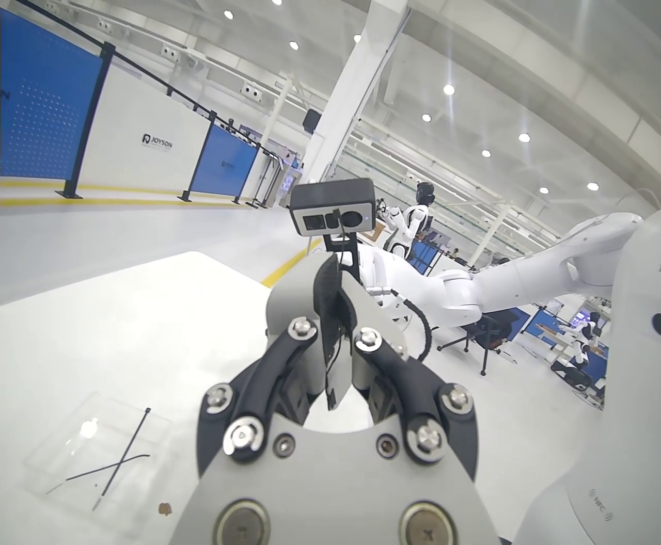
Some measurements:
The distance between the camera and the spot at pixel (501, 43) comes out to 3.31m.
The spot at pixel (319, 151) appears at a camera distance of 4.16m.
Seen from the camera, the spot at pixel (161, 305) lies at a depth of 0.47m.
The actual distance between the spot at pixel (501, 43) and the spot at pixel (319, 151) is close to 3.12m.
